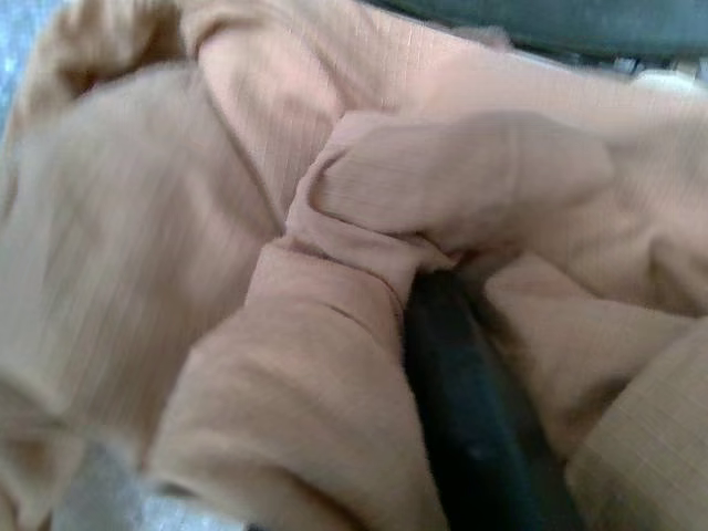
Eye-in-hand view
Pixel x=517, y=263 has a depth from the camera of 0.084 m.
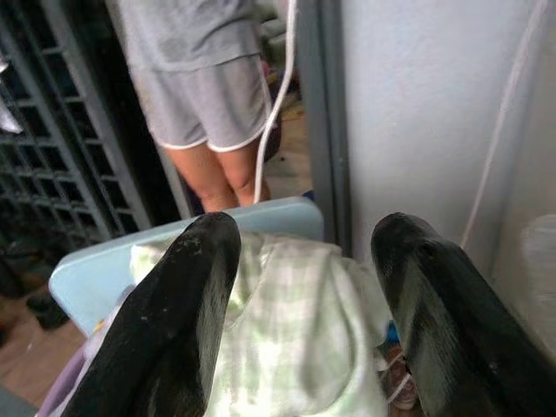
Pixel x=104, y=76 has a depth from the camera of 1.037 m.
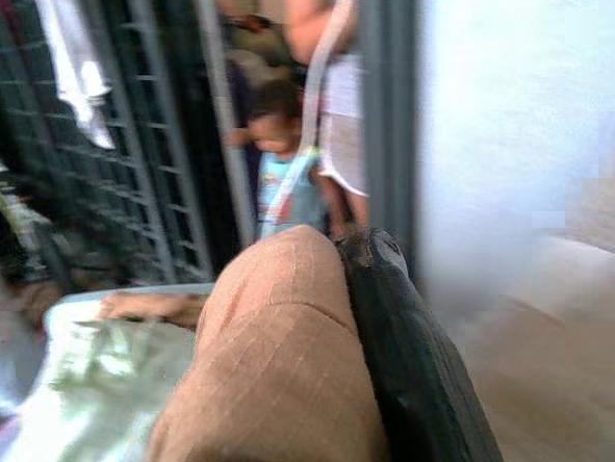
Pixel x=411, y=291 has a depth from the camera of 0.073 m.
